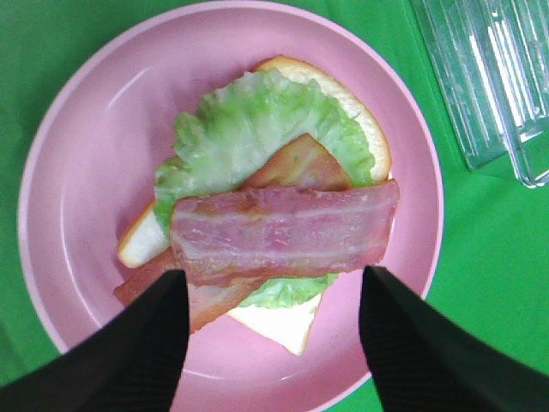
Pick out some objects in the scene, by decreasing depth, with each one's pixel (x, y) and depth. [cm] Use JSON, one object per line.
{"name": "clear plastic container", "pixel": [490, 58], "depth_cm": 28.1}
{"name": "white bread slice", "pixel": [290, 328], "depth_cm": 22.1}
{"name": "green lettuce leaf", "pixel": [286, 292], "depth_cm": 21.5}
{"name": "bacon slice", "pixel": [303, 162], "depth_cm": 20.8}
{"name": "bacon slice", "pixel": [207, 304], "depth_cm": 20.1}
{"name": "green lettuce leaf", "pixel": [234, 129], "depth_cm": 20.0}
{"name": "pink plate", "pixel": [93, 158], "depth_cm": 19.7}
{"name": "bacon slice", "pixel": [218, 239], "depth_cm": 19.5}

